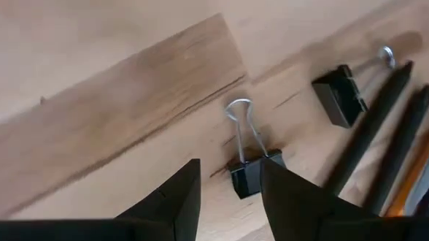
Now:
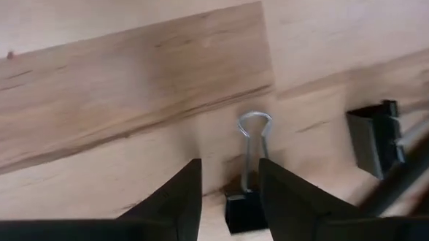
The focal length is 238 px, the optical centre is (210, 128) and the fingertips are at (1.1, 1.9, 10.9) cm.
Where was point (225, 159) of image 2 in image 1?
[222, 142]
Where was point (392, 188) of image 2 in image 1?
[365, 135]
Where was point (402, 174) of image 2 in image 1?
[369, 122]
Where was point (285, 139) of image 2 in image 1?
[267, 115]
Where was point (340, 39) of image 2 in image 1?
[291, 26]
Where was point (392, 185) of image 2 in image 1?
[364, 132]
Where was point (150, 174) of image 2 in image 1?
[167, 167]
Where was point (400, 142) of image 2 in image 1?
[360, 96]
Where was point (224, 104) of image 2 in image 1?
[211, 98]
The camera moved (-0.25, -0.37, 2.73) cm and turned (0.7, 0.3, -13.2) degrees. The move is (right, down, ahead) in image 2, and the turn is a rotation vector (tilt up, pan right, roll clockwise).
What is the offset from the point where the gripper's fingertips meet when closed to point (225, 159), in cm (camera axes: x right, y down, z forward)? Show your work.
Match in image 1: (222, 142)
Lens distortion: small
With the camera's turn undone = (222, 142) rotated by (-0.7, -0.3, 13.2) degrees = (217, 147)
Shift in y = 147 - 159 = -12 px
Pixels from centre = 147 - 128 = 19 px
Depth = (focal length * move down - pixels from centre * move ahead) / shift = (238 * (-0.37) - 19 * 2.73) / (-12) = (-88.06 - 51.87) / (-12) = -139.93 / (-12) = 11.7 cm
Right of the camera = (x - centre x) * depth / focal length = (225 - 210) * 11.7 / 238 = 0.7 cm
Down from the camera = (y - centre y) * depth / focal length = (159 - 128) * 11.7 / 238 = 1.5 cm
From the fingertips = (right, down, depth) - fingertips = (0.7, 1.5, 11.7) - (1.1, 1.9, 10.9) = (-0.4, -0.4, 0.8) cm
Between the fingers? maybe
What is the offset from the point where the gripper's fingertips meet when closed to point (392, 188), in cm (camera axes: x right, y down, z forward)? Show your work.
Match in image 1: (365, 135)
Lens distortion: small
With the camera's turn undone = (365, 135) rotated by (-0.7, -0.3, 13.2) degrees = (357, 173)
Shift in x = 357 - 392 = -35 px
Pixels from centre = 357 - 210 = 147 px
Depth = (focal length * move right - pixels from centre * move ahead) / shift = (238 * (-0.25) - 147 * 2.73) / (-35) = (-59.5 - 401.31) / (-35) = -460.81 / (-35) = 13.2 cm
Right of the camera ≈ 10.3 cm
Down from the camera ≈ 3.4 cm
From the fingertips = (right, down, depth) - fingertips = (10.3, 3.4, 13.2) - (1.1, 1.9, 10.9) = (9.2, 1.5, 2.3) cm
Between the fingers? no
